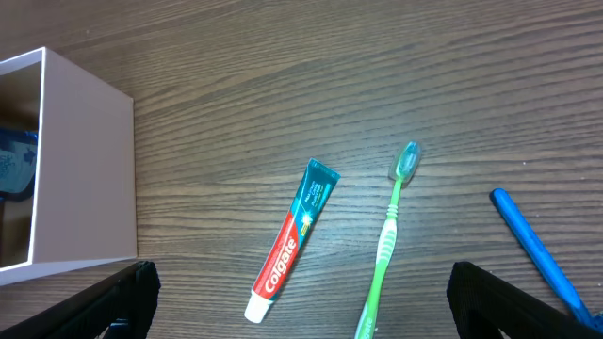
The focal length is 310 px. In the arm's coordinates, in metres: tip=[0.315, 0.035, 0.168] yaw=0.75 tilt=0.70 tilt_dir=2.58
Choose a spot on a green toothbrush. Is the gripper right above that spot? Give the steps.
Green toothbrush: pixel (386, 234)
Spot straight below the gripper: (342, 257)
Gap right in the image ≈ 0.038 m
Gap up in the image ≈ 0.018 m
Image right, in the arm's axes = (cos(yaw), sin(yaw)) = (cos(0.75), sin(0.75)) = (0.732, 0.682)
Image up, in the arm's axes = (-sin(yaw), cos(yaw)) = (-0.682, 0.732)
Move = gap right × image right + gap up × image up = 0.038 × (0.732, 0.682) + 0.018 × (-0.682, 0.732) = (0.016, 0.039) m
New position = tip + move = (0.315, 0.035) + (0.016, 0.039) = (0.331, 0.074) m
Length of the move = √(0.016² + 0.039²) = 0.042 m
Lined up (within 0.02 m)? 0.042 ≥ 0.02, so no
